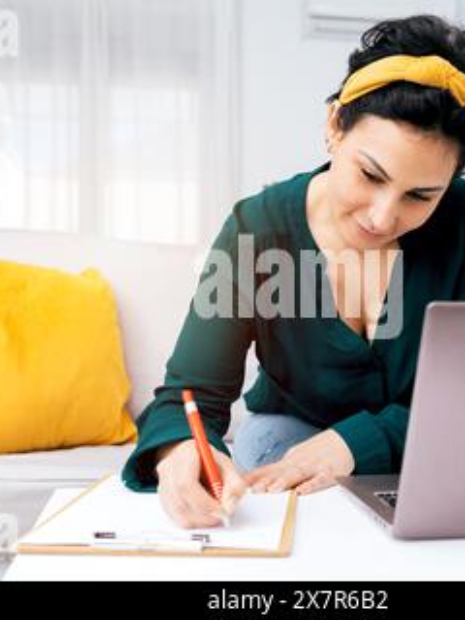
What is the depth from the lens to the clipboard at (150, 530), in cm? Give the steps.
Edges: (18, 540), (292, 544)
Real span parallel to the image plane ≈ 18.3 cm
Apparent span = √((292 - 18)² + (544 - 540)²) = 274 px
Focal length ≈ 700 px
Depth = focal length · real span / apparent span = 700 · 18.3 / 274 = 46.8 cm
